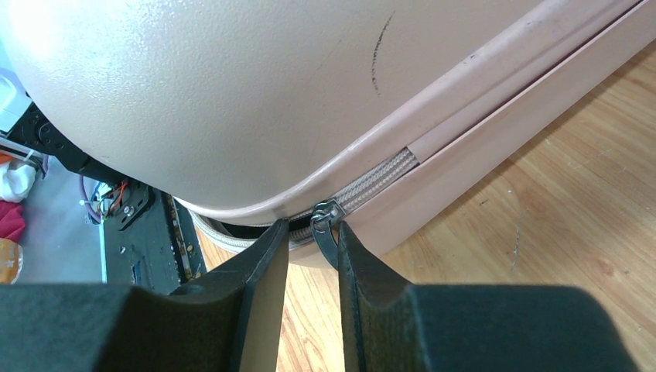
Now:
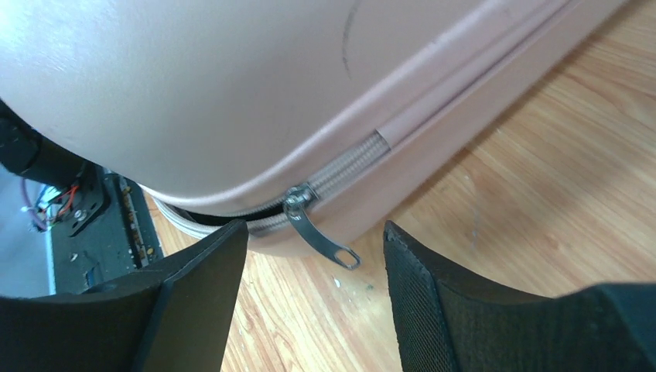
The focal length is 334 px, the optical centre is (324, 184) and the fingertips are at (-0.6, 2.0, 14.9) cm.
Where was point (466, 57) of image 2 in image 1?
[510, 74]
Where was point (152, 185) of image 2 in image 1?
[185, 198]
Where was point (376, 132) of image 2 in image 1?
[406, 148]
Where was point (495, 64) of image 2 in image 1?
[543, 78]
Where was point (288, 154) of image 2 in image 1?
[315, 171]
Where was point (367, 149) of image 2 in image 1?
[396, 165]
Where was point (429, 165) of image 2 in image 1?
[467, 179]
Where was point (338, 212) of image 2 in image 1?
[368, 224]
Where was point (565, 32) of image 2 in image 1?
[628, 36]
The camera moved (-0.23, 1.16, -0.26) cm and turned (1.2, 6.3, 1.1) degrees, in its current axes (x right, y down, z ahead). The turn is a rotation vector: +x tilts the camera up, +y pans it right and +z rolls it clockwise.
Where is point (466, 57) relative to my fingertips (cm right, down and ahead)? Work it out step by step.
Same point in image 1: (510, 74)
Lens distortion: small
With the camera's turn undone = (510, 74) rotated by (-1.2, -6.3, -1.1) degrees = (462, 84)
Disparity in y = 84 − 57 = 27 px
Pixels from centre = 84 − 184 = -100 px
Depth = (focal length × move down − pixels from centre × move ahead) / disparity = (334 × 1.16 − (-100) × (-0.26)) / 27 = (387.44 − 26) / 27 = 361.44 / 27 = 13.4 cm
Right of the camera = (x − centre x) × depth / focal length = (466 − 324) × 13.4 / 334 = 5.7 cm
Down from the camera = (y − centre y) × depth / focal length = (57 − 184) × 13.4 / 334 = -5.1 cm
Offset = (right, down, depth) − fingertips = (5.7, -5.1, 13.4) − (-0.6, 2.0, 14.9) = (6.3, -7.1, -1.5) cm
Between the fingers? no
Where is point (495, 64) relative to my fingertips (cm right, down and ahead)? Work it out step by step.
Same point in image 1: (543, 78)
Lens distortion: small
With the camera's turn undone = (543, 78) rotated by (-1.2, -6.3, -1.1) degrees = (491, 88)
Disparity in y = 88 − 64 = 24 px
Pixels from centre = 88 − 184 = -96 px
Depth = (focal length × move down − pixels from centre × move ahead) / disparity = (334 × 1.16 − (-96) × (-0.26)) / 24 = (387.44 − 24.96) / 24 = 362.48 / 24 = 15.1 cm
Right of the camera = (x − centre x) × depth / focal length = (495 − 324) × 15.1 / 334 = 7.7 cm
Down from the camera = (y − centre y) × depth / focal length = (64 − 184) × 15.1 / 334 = -5.4 cm
Offset = (right, down, depth) − fingertips = (7.7, -5.4, 15.1) − (-0.6, 2.0, 14.9) = (8.3, -7.4, 0.2) cm
Between the fingers? no
